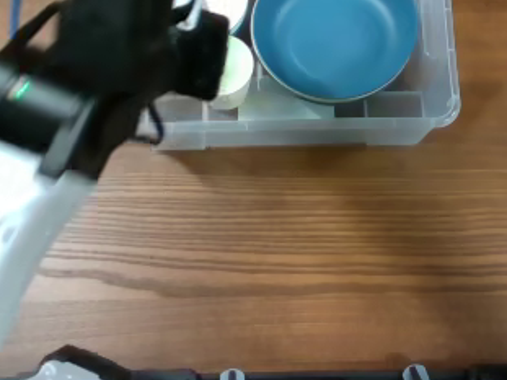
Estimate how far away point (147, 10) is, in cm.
45.7
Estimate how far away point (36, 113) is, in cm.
40.2
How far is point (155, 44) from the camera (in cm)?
51.4
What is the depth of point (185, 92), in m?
0.581
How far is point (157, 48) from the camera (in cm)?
51.3
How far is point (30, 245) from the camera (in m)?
0.404
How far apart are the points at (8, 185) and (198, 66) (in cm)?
20.6
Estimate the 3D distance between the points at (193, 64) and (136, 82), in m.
0.105
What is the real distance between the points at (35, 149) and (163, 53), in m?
0.143
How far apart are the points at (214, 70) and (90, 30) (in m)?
0.141
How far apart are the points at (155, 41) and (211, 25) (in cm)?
5.6
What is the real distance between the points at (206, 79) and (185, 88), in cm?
2.0
